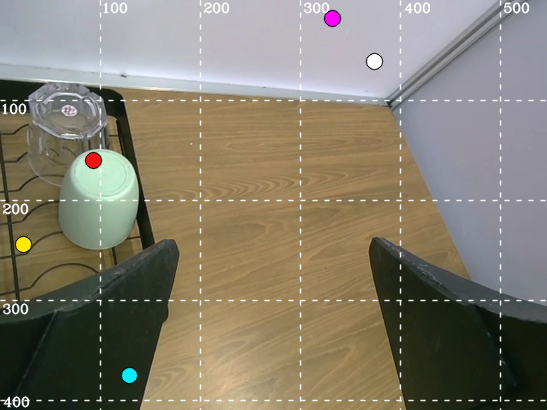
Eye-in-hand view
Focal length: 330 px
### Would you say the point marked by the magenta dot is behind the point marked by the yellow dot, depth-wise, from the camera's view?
yep

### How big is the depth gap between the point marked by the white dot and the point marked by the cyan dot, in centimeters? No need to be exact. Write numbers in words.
sixty-one centimetres

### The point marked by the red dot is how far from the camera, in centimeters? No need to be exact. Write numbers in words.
thirty centimetres

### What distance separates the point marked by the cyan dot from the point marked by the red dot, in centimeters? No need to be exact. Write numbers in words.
twenty-five centimetres

